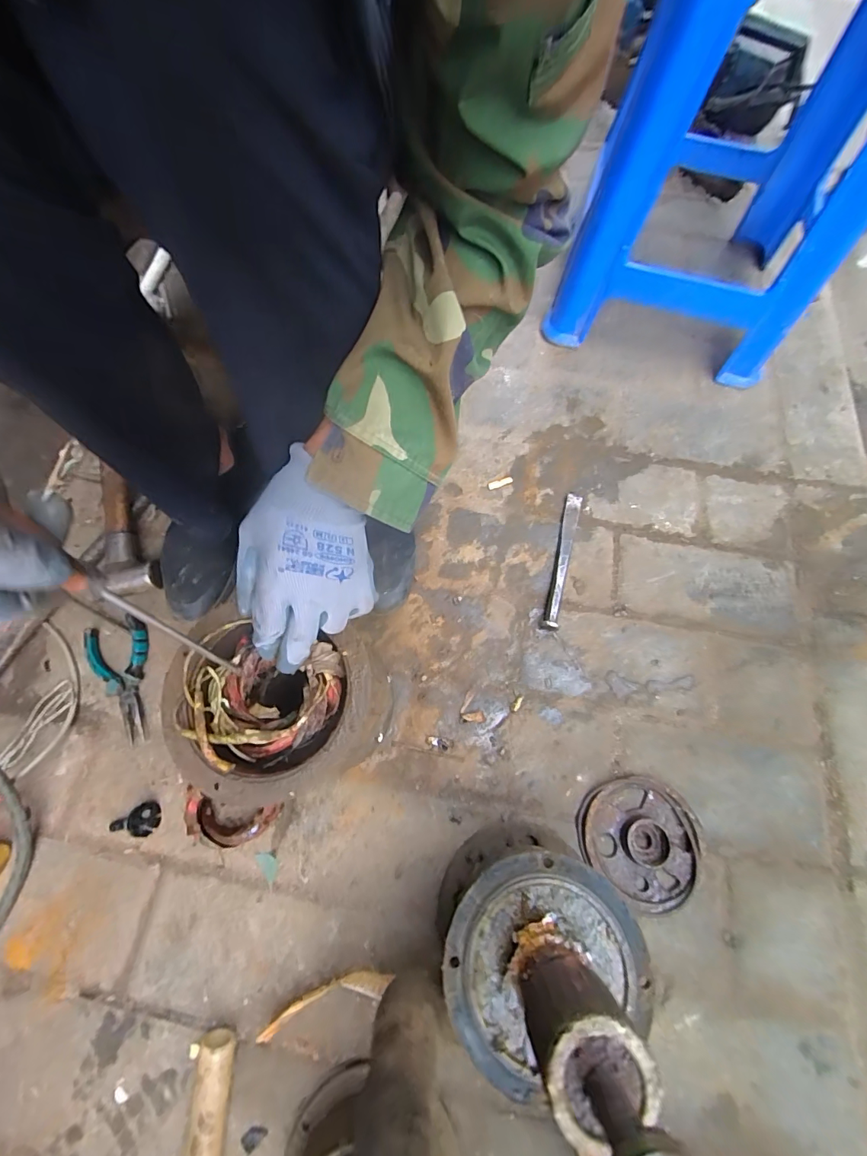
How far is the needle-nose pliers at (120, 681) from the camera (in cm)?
53.4
